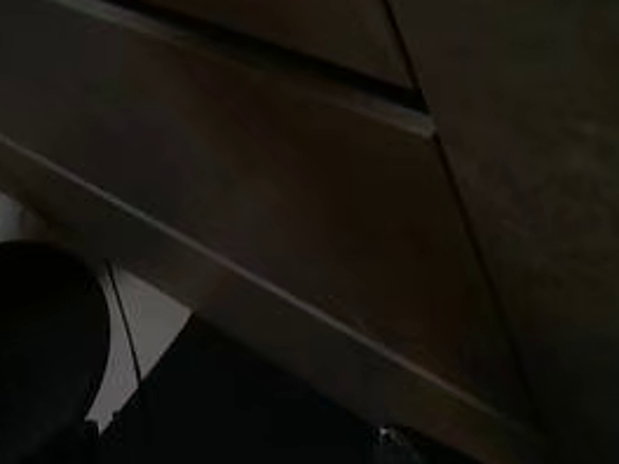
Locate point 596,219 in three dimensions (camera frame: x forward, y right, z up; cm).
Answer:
(24.1, 6.7, 0.3)

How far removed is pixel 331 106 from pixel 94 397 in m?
0.722

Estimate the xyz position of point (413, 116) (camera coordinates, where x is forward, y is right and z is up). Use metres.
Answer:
(0.254, 0.026, 0.030)

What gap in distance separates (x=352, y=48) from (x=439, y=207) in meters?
0.070

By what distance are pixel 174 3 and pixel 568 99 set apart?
0.131 meters

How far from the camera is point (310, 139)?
31.4cm

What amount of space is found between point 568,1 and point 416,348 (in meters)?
0.297

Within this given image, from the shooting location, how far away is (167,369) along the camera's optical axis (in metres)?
0.927

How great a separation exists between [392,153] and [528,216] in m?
0.043

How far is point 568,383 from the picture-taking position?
36.5 cm

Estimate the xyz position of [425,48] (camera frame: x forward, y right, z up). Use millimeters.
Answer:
(221, 25, 41)

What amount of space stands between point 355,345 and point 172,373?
0.418m

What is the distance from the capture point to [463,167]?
0.262 meters

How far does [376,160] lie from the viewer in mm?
294

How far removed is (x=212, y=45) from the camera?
298 mm

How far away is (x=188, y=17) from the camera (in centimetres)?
29.5

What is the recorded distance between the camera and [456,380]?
1.523ft

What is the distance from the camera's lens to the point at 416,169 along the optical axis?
0.920 ft
